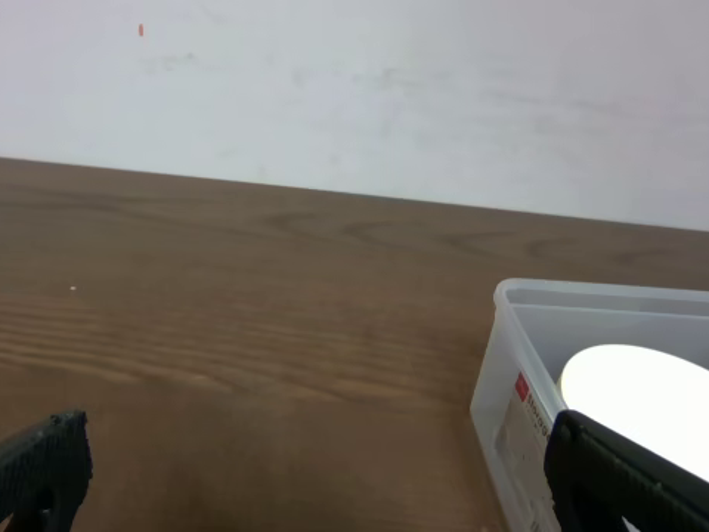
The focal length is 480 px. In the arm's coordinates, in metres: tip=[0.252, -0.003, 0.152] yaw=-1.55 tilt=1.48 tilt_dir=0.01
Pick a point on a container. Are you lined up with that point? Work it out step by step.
Container: at (560, 316)
Where the gripper would land, going straight down: below the picture
Offset right in the picture ≈ 0.159 m
Offset up in the picture ≈ 0.167 m
Picture right, in the arm's axes = (cos(yaw), sin(yaw)) = (cos(-1.55), sin(-1.55)) = (0.021, -1.000)
Picture up, in the arm's axes = (-sin(yaw), cos(yaw)) = (1.000, 0.021)
Move = offset right · picture right + offset up · picture up = 0.159 · (0.021, -1.000) + 0.167 · (1.000, 0.021) = (0.170, -0.155) m
Goal = tip + move = (0.252, -0.003) + (0.170, -0.155) = (0.422, -0.158) m
Length of the move = √(0.170² + (-0.155)²) = 0.230 m
Lined up (within 0.02 m)? 0.230 ≥ 0.02, so no
